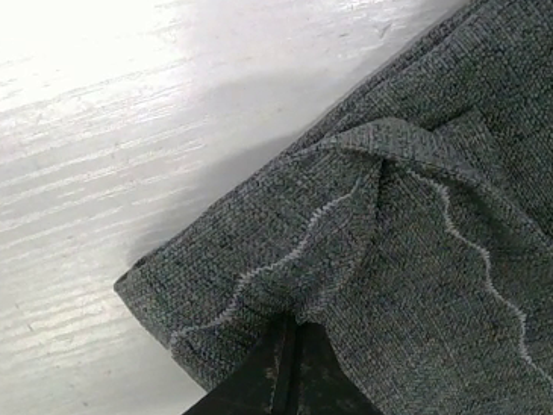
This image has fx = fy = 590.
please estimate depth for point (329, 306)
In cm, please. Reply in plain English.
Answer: The camera sees point (329, 306) at a depth of 15.2cm.
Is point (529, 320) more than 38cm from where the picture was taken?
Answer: Nope.
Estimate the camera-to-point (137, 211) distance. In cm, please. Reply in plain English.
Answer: The range from the camera to point (137, 211) is 15.4cm.
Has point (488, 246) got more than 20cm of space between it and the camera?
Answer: Nope.
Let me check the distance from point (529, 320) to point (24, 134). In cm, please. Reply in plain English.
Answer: Taking depth into account, point (529, 320) and point (24, 134) are 13.9cm apart.
